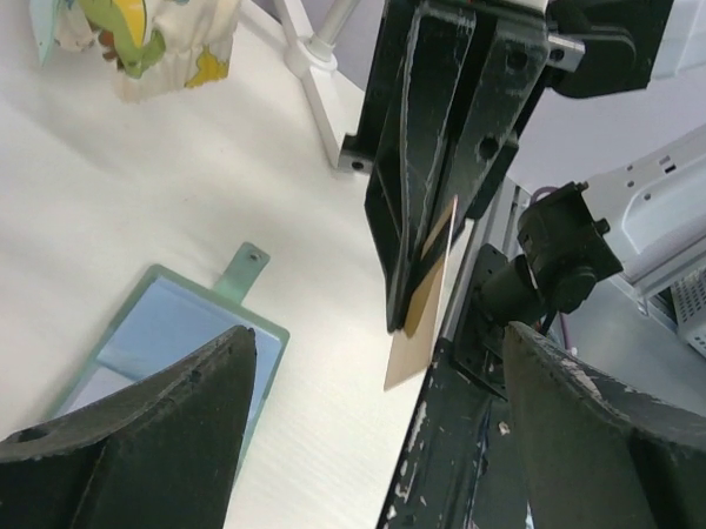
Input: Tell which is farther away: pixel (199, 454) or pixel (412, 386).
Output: Pixel (412, 386) is farther.
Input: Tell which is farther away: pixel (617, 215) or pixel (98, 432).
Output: Pixel (617, 215) is farther.
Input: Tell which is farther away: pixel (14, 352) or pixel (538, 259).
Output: Pixel (538, 259) is farther.
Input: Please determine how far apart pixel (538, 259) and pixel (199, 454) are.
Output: I get 37.6 cm.
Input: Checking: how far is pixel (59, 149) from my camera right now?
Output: I'd say 36.4 cm.
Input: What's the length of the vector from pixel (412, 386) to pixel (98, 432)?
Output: The distance is about 34.8 cm.
